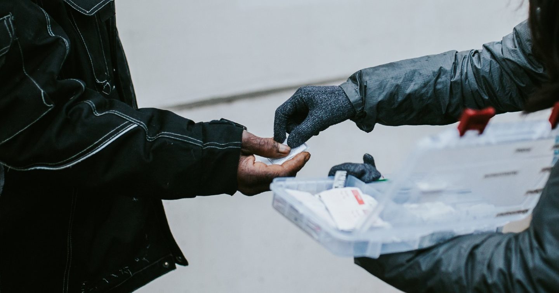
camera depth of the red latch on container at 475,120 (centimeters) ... 66
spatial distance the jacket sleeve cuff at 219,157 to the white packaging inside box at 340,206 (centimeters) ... 19
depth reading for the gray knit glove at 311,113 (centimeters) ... 98
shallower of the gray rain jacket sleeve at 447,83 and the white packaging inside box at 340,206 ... white packaging inside box
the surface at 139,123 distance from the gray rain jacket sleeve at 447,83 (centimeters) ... 49
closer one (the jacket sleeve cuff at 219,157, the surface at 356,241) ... surface at 356,241
